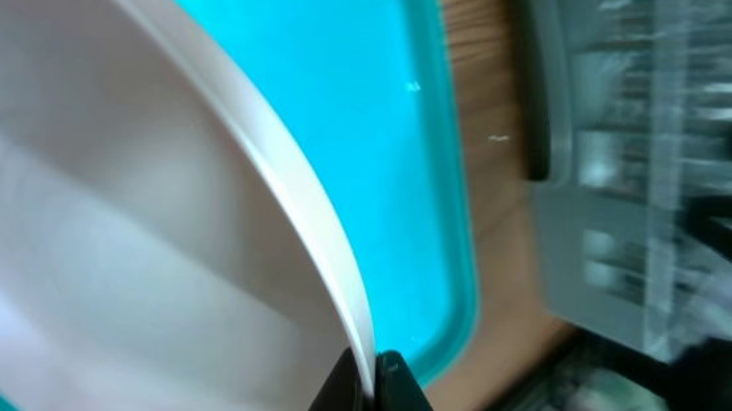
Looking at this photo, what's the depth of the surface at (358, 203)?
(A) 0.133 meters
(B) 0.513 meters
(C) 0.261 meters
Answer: (C) 0.261 meters
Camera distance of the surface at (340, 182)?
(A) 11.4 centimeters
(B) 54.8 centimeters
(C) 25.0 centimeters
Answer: (C) 25.0 centimeters
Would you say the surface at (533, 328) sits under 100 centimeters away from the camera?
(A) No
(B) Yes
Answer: (B) Yes
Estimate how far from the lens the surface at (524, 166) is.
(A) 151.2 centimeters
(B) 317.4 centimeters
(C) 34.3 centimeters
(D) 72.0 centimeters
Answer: (C) 34.3 centimeters
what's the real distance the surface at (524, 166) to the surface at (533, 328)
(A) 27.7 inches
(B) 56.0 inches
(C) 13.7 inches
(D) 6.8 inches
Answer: (D) 6.8 inches
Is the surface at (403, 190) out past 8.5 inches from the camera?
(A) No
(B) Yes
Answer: (B) Yes
